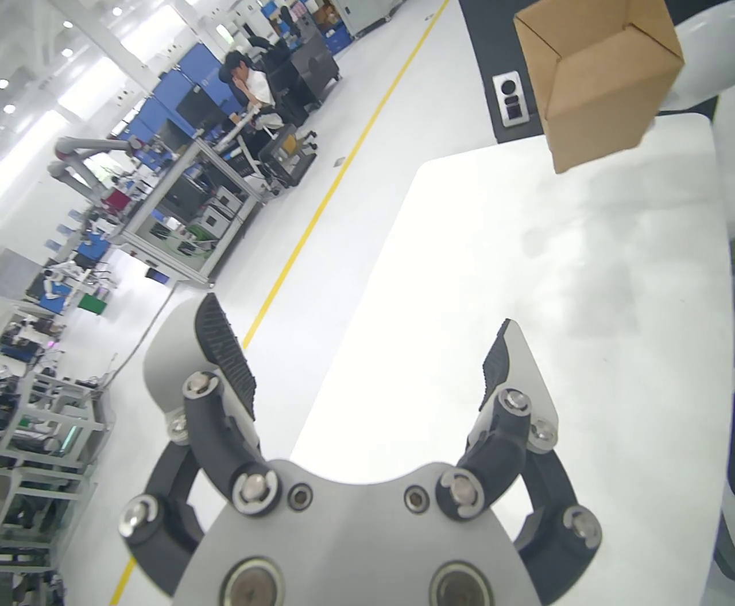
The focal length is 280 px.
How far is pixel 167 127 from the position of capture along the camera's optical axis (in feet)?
9.52

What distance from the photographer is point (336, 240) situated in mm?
2033

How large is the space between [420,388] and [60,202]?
874.7 cm

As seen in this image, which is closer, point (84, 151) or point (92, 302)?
point (84, 151)

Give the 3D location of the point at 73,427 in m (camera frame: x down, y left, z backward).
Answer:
(1.234, 2.910, -2.569)

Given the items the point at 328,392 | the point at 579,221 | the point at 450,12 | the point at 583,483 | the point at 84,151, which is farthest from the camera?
the point at 450,12

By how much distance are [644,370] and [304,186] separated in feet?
9.64

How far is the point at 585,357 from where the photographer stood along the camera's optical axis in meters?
0.37

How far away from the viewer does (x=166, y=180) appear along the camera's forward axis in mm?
2466

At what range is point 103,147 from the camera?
2352 millimetres

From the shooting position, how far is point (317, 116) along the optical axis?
372.7 cm

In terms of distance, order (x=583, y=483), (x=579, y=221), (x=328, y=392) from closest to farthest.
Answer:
(x=583, y=483) < (x=579, y=221) < (x=328, y=392)

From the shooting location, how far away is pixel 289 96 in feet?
12.06

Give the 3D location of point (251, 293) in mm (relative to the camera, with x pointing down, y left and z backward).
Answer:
(-108, 917, -2351)

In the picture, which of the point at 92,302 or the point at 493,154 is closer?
the point at 493,154

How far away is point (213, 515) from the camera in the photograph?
148.5 centimetres

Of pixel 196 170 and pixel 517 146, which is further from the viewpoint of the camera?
pixel 196 170

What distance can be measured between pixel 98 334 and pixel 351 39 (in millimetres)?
7272

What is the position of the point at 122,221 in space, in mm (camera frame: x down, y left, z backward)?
(-780, 2183, -2426)

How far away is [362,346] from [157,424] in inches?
99.44

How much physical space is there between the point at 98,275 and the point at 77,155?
552.3cm

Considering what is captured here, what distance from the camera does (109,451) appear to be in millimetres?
2499

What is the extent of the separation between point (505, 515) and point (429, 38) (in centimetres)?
430.5
